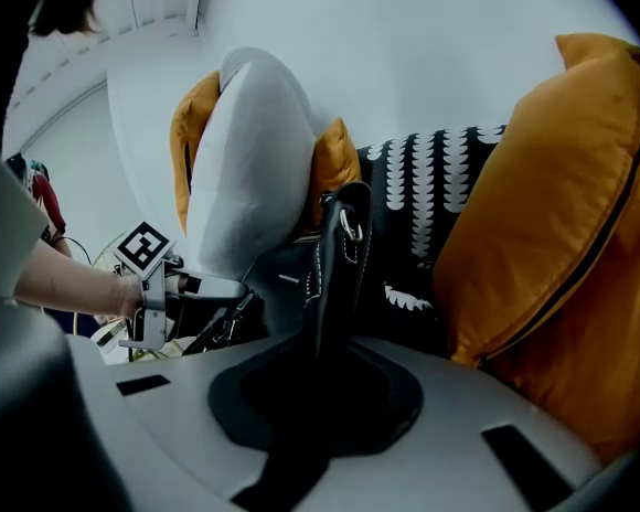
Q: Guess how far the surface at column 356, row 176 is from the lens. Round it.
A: It's 14 inches away.
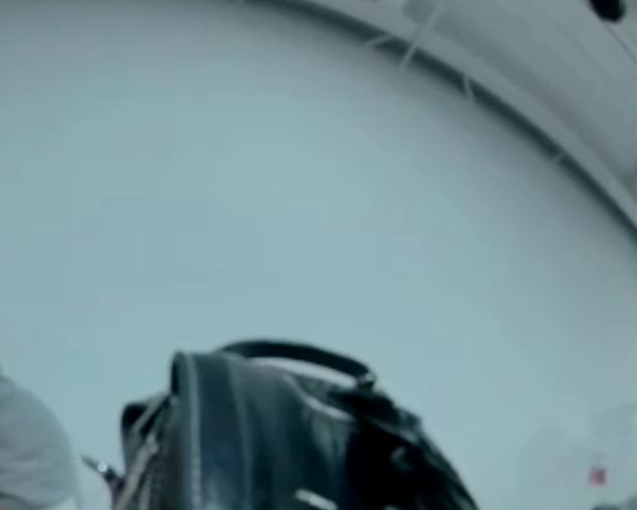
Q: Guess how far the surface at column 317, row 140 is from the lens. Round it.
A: It's 46 inches away.
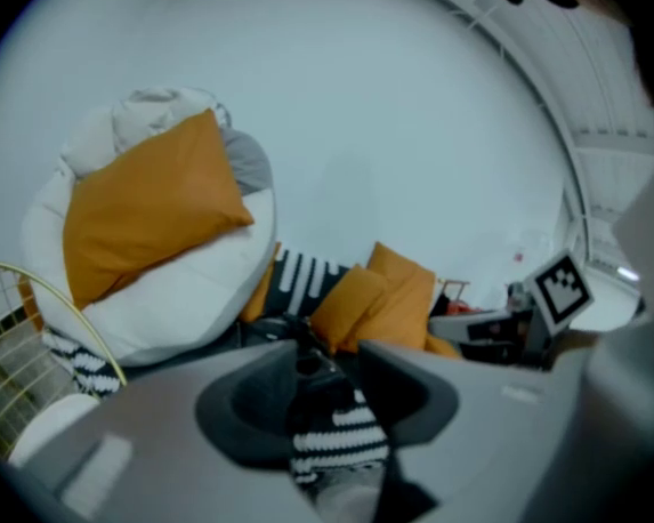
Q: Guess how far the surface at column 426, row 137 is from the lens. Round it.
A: It's 26 inches away.
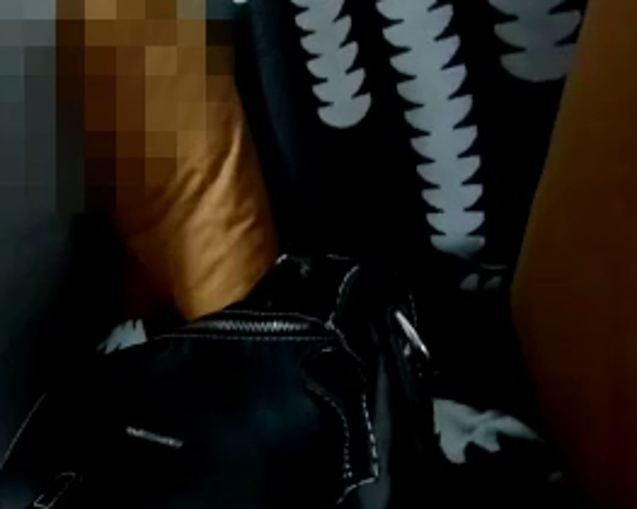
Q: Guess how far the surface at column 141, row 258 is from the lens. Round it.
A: It's 12 inches away.
